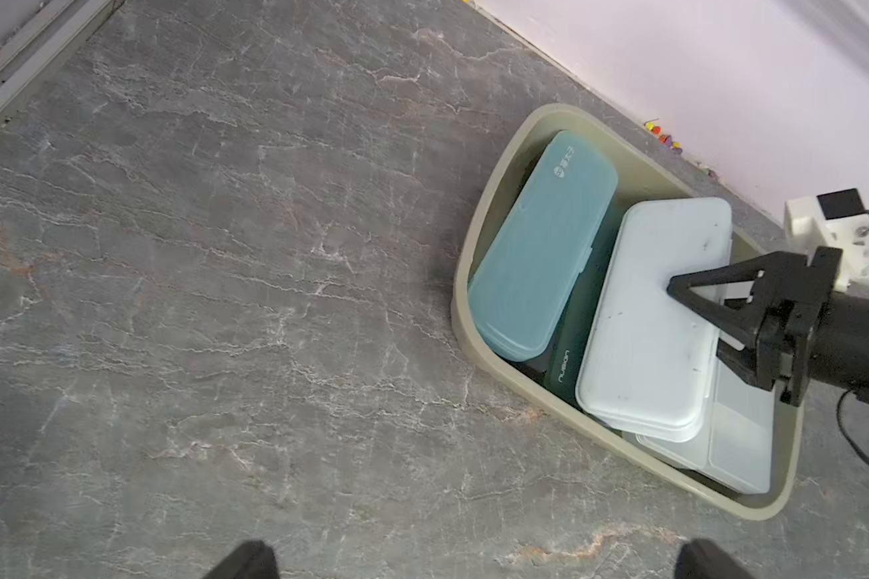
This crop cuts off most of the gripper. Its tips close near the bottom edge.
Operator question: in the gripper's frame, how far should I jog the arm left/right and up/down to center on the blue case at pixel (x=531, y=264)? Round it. Right by 5 centimetres / down by 4 centimetres.
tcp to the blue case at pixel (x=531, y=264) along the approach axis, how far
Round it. 28 centimetres.
